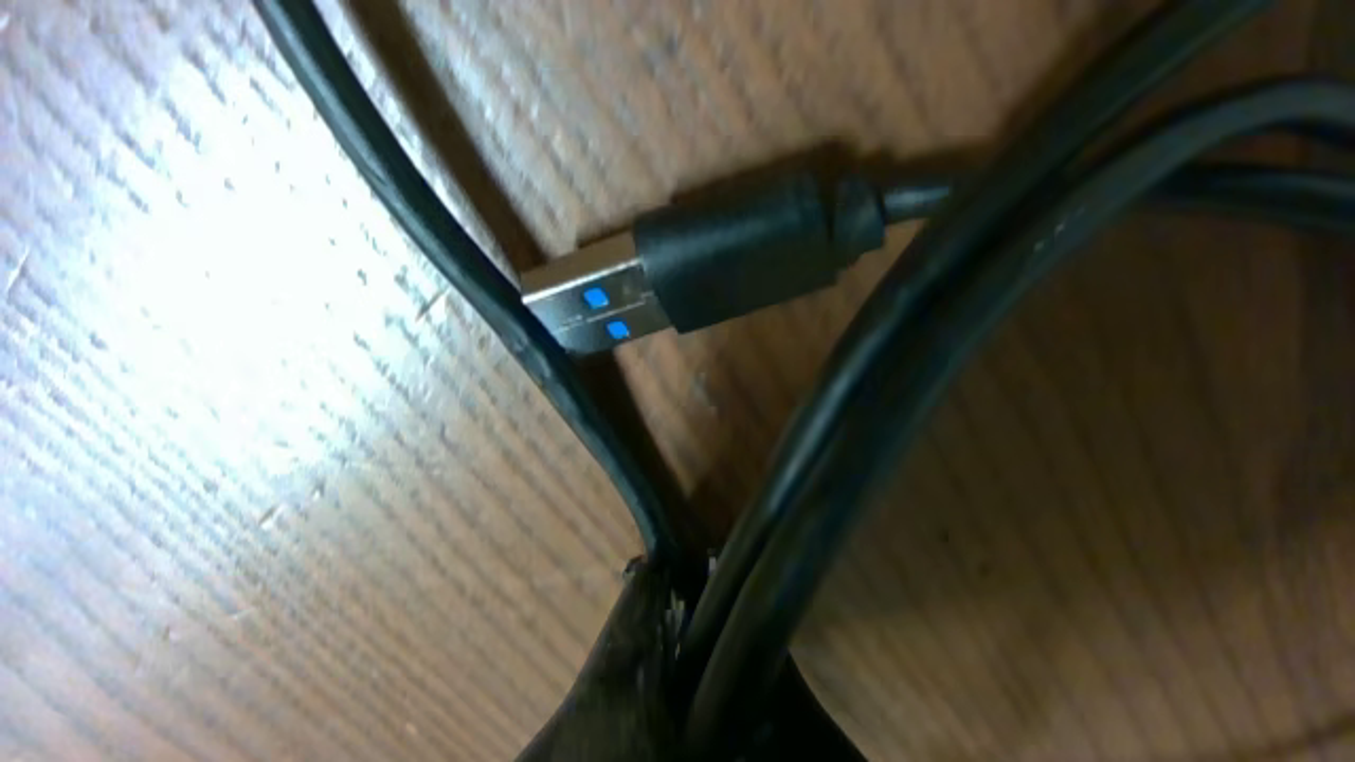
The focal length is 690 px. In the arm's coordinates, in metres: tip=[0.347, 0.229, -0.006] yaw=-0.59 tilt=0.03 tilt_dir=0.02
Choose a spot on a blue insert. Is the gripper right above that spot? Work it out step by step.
Blue insert: at (595, 299)
Spot straight below the gripper: (669, 609)
Error right in the image: about -0.008 m
Error up in the image: about 0.048 m
Image right, in the arm's axes = (cos(yaw), sin(yaw)) = (cos(-0.59), sin(-0.59)) = (0.831, -0.556)
Image up, in the arm's axes = (-sin(yaw), cos(yaw)) = (0.556, 0.831)
Move = error right * image right + error up * image up = -0.008 * (0.831, -0.556) + 0.048 * (0.556, 0.831) = (0.020, 0.044) m
Target = tip + move = (0.347, 0.229) + (0.020, 0.044) = (0.367, 0.273) m
Distance to move = sqrt(0.020^2 + 0.044^2) = 0.048 m
Lined up (within 0.02 m)? 0.048 >= 0.02, so no
